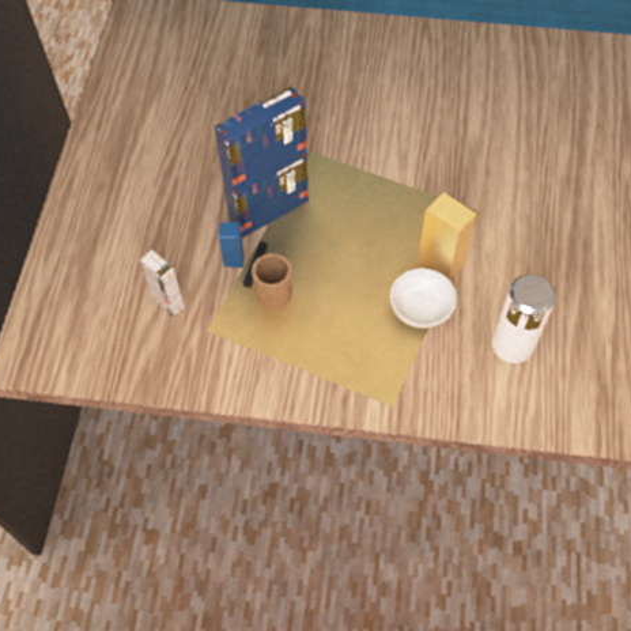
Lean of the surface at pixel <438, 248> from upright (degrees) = 0
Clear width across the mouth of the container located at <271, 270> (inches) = 1.6
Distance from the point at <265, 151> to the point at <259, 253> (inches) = 5.9
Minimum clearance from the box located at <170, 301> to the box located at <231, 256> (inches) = 3.1
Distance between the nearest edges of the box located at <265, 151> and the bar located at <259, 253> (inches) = 0.9
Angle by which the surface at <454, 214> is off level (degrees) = 0
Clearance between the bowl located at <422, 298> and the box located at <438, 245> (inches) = 0.4
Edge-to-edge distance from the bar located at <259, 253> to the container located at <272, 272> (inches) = 0.3
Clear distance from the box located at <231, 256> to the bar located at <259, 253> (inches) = 0.4
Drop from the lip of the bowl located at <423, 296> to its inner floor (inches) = 0.9
